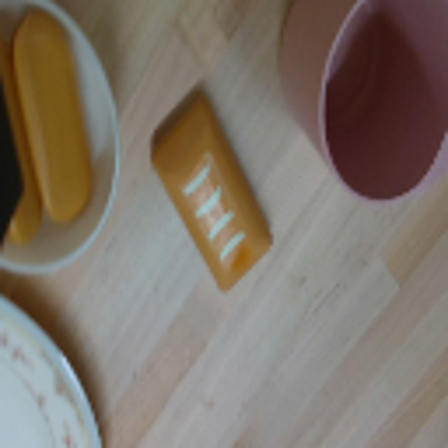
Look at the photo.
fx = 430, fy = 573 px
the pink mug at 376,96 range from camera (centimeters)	31
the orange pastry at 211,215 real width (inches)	2
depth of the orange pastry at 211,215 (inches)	12
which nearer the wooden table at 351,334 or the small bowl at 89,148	small bowl
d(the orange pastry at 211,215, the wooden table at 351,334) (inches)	6
